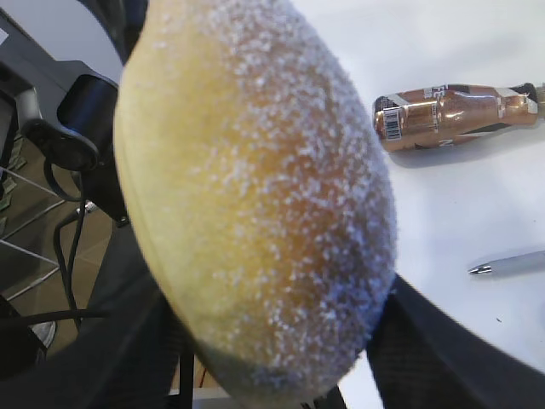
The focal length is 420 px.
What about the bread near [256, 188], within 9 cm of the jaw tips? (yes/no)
Yes.
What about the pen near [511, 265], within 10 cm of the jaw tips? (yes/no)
No.
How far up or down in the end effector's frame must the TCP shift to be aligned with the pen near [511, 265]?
Down 11.2 cm.
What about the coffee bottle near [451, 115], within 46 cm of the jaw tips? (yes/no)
Yes.
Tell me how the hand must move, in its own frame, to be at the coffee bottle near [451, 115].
Right 17.0 cm / down 2.4 cm / forward 27.0 cm.
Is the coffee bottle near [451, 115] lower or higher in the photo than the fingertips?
Higher.
